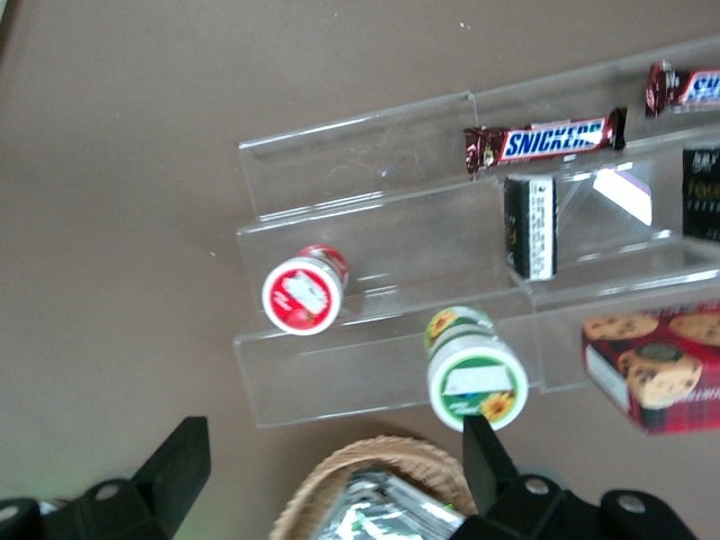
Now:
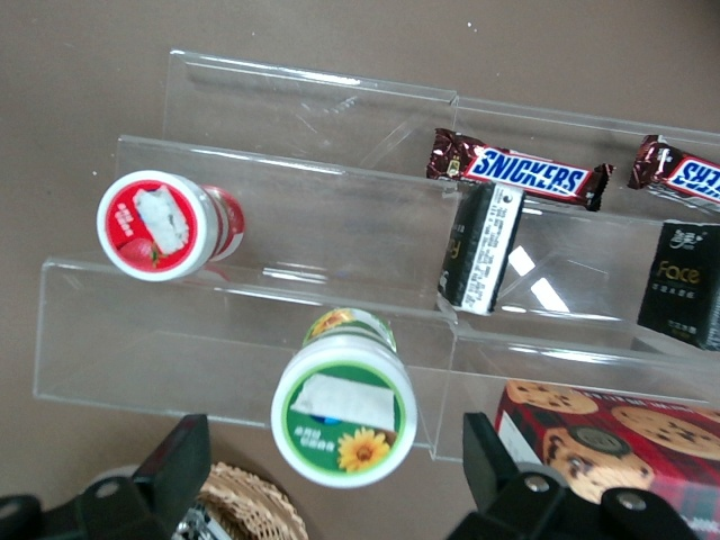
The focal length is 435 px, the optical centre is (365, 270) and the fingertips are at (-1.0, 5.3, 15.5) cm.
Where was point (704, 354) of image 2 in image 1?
out of view
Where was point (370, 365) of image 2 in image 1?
[483, 354]
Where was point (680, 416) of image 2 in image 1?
out of view
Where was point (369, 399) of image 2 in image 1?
[491, 375]
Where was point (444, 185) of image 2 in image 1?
[487, 180]
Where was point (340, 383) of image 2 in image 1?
[469, 371]
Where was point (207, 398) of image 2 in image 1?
[370, 397]
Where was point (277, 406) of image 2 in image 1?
[435, 396]
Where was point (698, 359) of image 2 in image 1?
out of view
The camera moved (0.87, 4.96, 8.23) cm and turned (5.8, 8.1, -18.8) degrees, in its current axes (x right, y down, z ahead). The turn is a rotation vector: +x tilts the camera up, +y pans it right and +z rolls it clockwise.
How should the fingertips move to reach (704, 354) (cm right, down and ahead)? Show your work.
Match in image 1: out of view, so can't triangulate
Depth by eye ≈ 25.6 cm
Right of the camera ≈ 20.3 cm
Down from the camera ≈ 5.0 cm
From the fingertips = (right, down, depth) - fingertips = (20.3, 5.0, 25.6) - (-1.0, 5.3, 15.5) = (21.3, -0.3, 10.1) cm
Would the fingertips close on that exact spot? no
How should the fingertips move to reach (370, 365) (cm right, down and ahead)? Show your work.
Match in image 1: (483, 354)
Lens distortion: small
Corrected for the turn = (483, 354) rotated by (-5.8, -8.1, 18.8) degrees = (382, 422)
Parallax in y = 422 - 365 = 57 px
Pixels from centre = 422 - 270 = 152 px
Depth = (focal length · move down - pixels from centre · move ahead) / parallax = (435 · 4.96 - 152 · 8.23) / 57 = (2157.6 - 1250.96) / 57 = 906.64 / 57 = 15.9 cm
Right of the camera = (x - centre x) · depth / focal length = (370 - 365) · 15.9 / 435 = 0.2 cm
Down from the camera = (y - centre y) · depth / focal length = (365 - 270) · 15.9 / 435 = 3.5 cm
From the fingertips = (right, down, depth) - fingertips = (0.2, 3.5, 15.9) - (-1.0, 5.3, 15.5) = (1.2, -1.8, 0.4) cm
Would the fingertips close on that exact spot? maybe
